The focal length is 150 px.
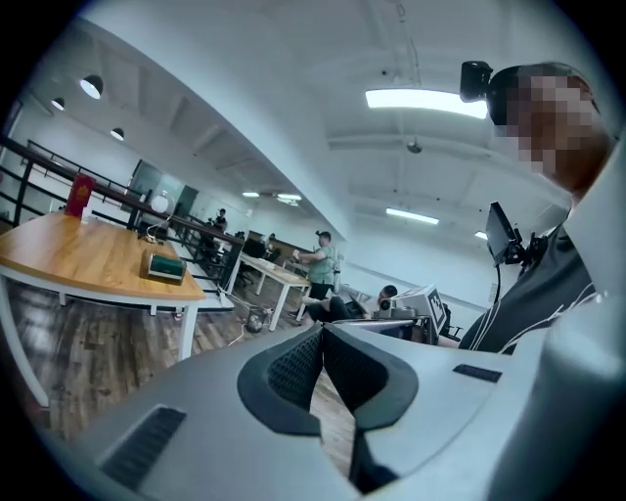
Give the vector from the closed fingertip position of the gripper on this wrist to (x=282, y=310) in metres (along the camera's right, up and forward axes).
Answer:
(-0.728, -1.156, 2.707)

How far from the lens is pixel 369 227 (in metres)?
4.75

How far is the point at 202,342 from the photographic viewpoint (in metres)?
1.10

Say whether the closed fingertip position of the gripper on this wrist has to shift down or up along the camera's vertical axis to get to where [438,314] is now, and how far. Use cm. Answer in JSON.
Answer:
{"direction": "down", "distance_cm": 4.6}

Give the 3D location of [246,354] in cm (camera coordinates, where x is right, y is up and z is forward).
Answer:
(-3.6, -5.4, 6.3)

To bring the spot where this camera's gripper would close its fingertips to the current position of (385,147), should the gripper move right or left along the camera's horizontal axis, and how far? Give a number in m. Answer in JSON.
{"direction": "right", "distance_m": 1.265}

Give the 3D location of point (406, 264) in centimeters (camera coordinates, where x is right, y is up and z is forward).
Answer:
(264.4, -41.7, 403.7)

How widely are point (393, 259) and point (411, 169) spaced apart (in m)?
2.58

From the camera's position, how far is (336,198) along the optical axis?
377.9 cm

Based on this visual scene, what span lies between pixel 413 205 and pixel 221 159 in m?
6.68

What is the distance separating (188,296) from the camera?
537 mm

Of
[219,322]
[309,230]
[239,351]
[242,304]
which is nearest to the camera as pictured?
[239,351]

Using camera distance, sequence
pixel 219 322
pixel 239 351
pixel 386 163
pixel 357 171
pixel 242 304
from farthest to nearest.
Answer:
pixel 357 171 → pixel 386 163 → pixel 242 304 → pixel 219 322 → pixel 239 351

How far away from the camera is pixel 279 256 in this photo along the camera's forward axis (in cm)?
543.0

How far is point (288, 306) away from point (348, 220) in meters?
3.21

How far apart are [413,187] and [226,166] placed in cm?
654.7

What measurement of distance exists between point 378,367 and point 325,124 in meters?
3.50

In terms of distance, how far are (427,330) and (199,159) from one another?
7541 mm

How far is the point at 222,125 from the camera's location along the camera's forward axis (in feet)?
4.23

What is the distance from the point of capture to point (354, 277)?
15.104 ft

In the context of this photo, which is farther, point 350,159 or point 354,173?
point 354,173

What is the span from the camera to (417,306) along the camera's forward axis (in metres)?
0.19

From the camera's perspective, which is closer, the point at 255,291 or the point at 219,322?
the point at 219,322

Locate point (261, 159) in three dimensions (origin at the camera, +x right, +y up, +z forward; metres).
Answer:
(-0.836, 1.351, 1.918)

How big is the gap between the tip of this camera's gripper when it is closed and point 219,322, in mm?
2088

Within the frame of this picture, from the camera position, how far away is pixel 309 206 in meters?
3.20

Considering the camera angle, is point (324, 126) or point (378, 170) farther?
point (378, 170)
